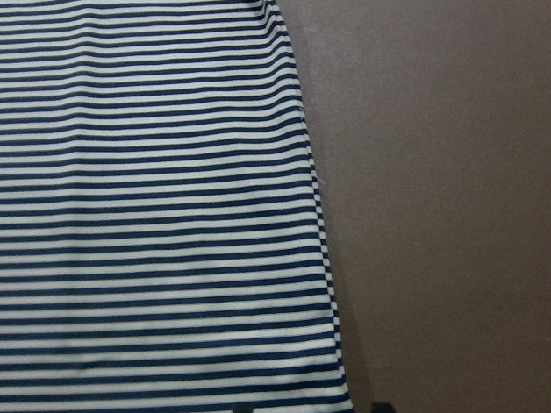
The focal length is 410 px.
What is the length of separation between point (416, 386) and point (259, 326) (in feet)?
0.23

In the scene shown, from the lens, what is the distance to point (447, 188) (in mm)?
197

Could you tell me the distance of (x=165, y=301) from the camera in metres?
0.18

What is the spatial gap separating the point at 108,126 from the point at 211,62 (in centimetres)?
6.6

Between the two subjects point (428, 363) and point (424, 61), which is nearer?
point (428, 363)

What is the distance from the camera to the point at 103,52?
0.760ft

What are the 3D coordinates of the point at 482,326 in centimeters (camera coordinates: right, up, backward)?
(9.1, -5.3, -17.8)

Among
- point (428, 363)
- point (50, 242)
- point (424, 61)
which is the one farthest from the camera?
point (424, 61)

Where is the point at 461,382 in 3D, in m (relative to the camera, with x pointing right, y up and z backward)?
(0.079, -0.075, -0.172)

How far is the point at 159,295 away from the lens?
186 millimetres

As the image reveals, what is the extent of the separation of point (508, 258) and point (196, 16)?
0.21 metres

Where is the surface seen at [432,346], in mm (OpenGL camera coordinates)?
(68, -61, -176)

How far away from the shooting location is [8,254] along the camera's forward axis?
0.20m

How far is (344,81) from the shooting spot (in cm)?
21.6

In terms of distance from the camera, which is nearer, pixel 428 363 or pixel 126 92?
pixel 428 363

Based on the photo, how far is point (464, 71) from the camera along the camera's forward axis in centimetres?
21.7

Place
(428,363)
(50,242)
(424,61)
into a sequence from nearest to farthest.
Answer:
(428,363) < (50,242) < (424,61)

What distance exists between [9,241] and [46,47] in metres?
0.12

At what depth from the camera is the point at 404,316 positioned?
7.11 inches

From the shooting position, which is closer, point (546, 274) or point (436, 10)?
point (546, 274)

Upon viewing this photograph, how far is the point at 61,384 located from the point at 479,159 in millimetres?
221

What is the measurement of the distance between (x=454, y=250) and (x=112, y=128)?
7.16 inches

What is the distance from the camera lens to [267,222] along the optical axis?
194 millimetres
